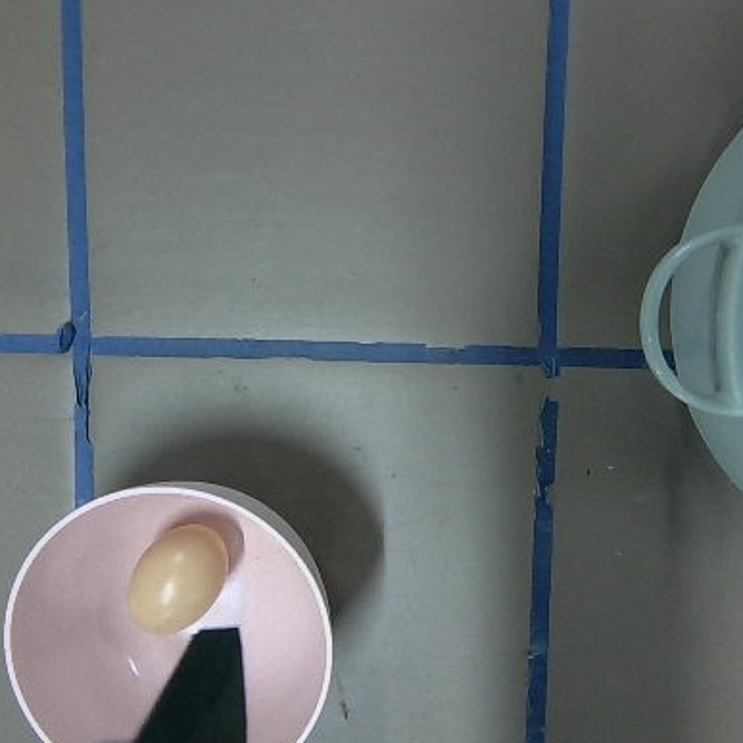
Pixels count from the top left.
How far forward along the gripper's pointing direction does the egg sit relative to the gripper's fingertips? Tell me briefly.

Roughly 26 cm ahead of the tips.

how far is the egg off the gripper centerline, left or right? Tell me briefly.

14 cm to the left.

